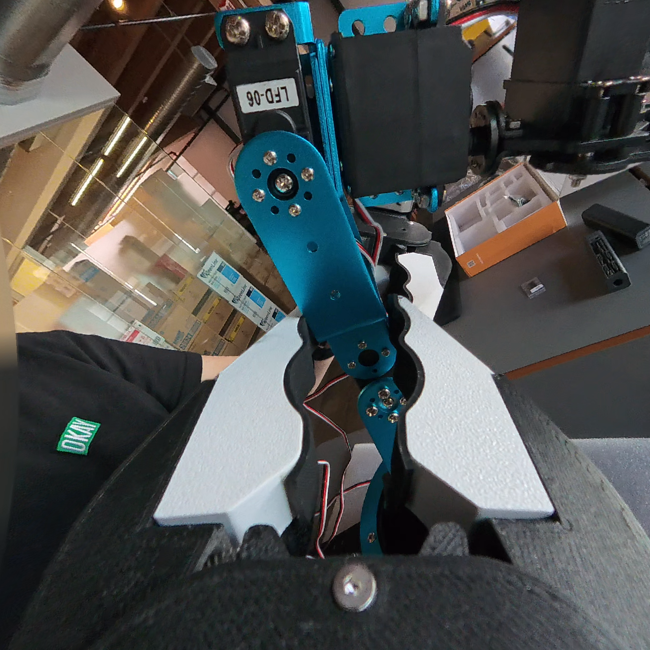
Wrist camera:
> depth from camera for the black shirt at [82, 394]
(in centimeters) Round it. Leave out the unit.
38
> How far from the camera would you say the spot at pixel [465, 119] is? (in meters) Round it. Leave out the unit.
0.11
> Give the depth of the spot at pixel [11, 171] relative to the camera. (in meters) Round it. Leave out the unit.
3.43
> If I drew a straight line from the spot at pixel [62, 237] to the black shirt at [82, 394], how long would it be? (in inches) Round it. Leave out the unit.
112
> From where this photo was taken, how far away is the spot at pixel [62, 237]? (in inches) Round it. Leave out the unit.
106
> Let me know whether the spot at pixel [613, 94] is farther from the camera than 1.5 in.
yes
